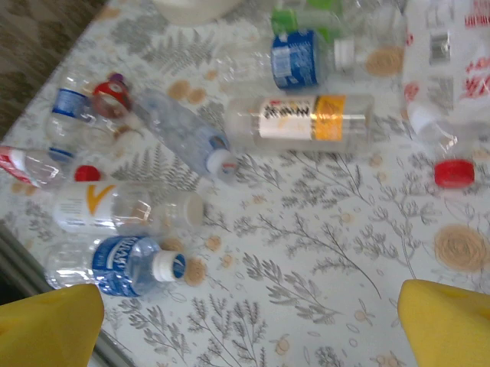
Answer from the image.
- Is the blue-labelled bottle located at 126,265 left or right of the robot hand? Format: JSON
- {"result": "left"}
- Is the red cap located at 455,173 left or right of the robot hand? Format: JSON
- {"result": "right"}
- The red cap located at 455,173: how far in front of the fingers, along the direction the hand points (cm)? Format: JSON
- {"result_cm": 15.9}
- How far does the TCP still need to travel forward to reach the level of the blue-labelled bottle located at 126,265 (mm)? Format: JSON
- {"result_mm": 163}
